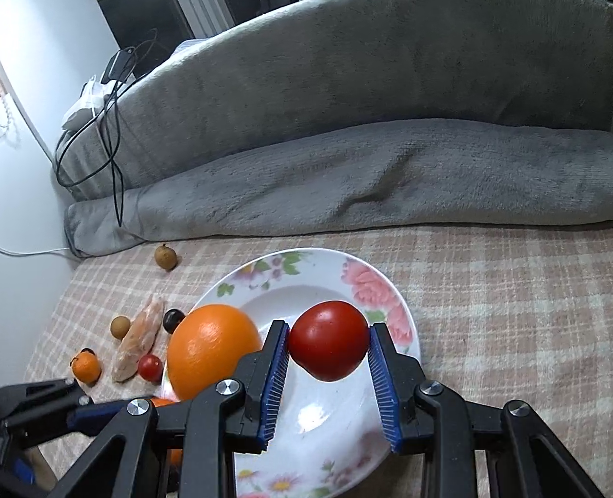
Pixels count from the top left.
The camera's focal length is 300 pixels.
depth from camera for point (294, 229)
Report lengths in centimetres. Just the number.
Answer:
28.7
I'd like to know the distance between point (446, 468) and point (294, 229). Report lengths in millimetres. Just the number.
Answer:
253
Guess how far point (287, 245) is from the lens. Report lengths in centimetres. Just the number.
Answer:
28.7
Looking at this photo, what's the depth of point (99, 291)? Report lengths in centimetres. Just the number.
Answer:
37.3
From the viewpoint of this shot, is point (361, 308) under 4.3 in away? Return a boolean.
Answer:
false
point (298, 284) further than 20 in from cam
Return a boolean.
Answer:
false
